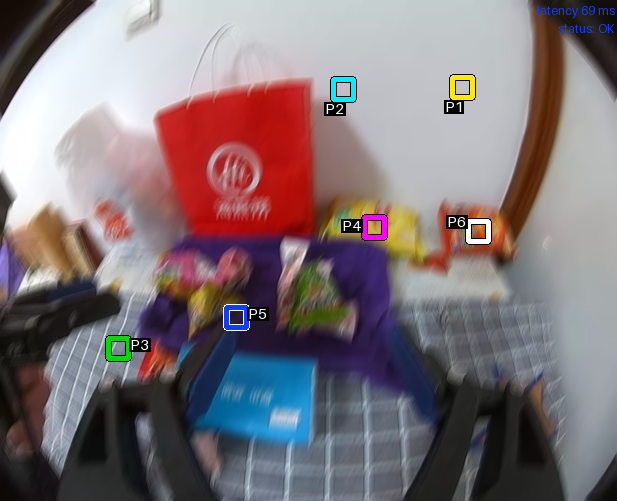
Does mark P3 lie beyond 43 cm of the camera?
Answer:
No
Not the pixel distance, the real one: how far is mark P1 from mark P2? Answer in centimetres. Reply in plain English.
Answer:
Approximately 22.7 cm.
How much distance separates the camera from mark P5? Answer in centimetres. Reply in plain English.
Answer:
Approximately 31.8 cm.
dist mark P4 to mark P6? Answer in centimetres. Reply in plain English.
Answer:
Approximately 23.3 cm.
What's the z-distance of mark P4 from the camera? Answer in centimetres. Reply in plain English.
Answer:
About 40.1 cm from the camera.
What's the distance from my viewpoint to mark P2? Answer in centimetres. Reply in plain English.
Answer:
The camera is 31.7 cm from mark P2.
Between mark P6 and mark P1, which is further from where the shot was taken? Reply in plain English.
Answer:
Mark P6, by depth.
